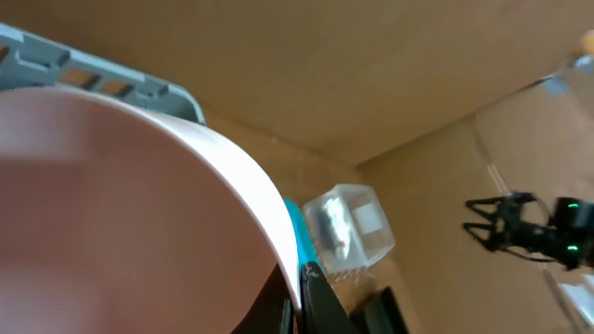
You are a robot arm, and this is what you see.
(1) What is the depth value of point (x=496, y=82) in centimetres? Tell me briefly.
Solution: Roughly 87 centimeters from the viewpoint.
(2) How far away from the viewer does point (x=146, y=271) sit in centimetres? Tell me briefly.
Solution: Maybe 14 centimeters.
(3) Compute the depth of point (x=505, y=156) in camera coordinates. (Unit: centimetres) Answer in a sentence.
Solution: It's 106 centimeters away.
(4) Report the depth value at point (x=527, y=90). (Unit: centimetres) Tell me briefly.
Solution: Roughly 104 centimeters.
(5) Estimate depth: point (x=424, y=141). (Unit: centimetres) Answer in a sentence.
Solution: Its depth is about 119 centimeters.
